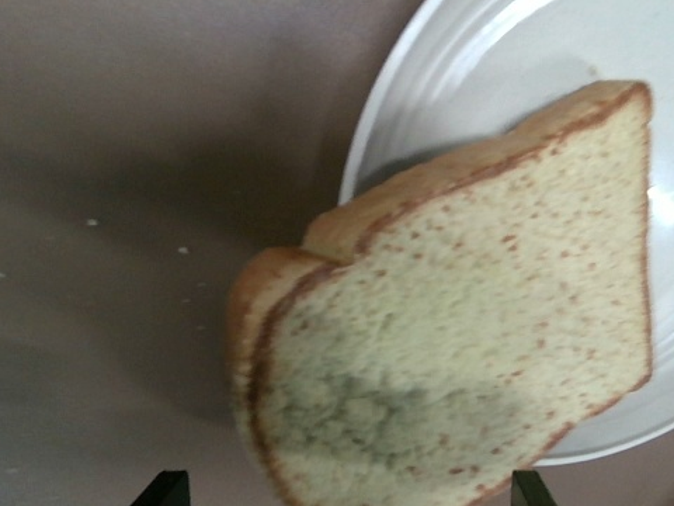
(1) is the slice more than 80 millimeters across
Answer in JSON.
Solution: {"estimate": true}
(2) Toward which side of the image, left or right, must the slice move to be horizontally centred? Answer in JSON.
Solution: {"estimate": "left"}
